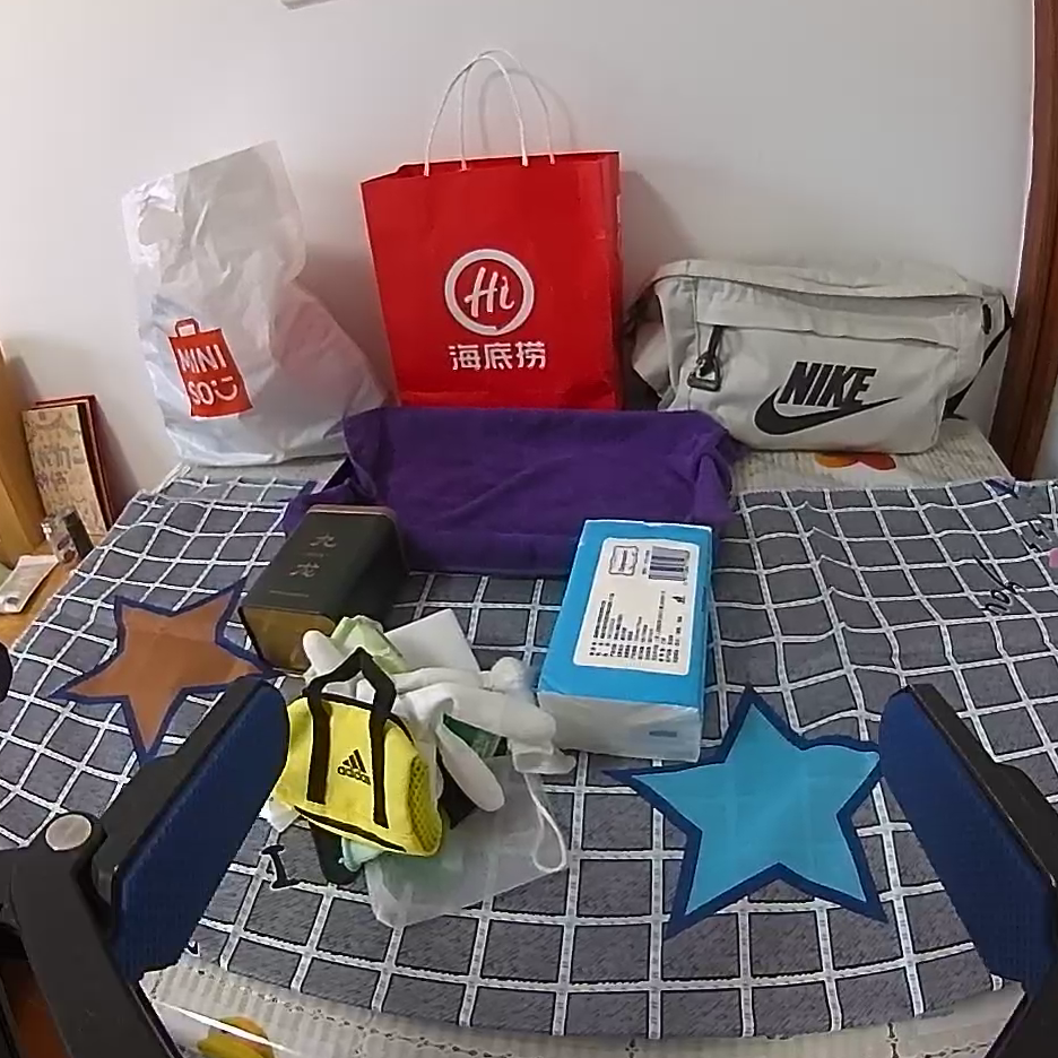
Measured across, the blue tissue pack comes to 9 cm.
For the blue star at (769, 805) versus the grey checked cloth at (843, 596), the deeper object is the grey checked cloth.
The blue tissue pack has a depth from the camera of 37 cm.
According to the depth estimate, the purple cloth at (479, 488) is 63 cm from the camera.
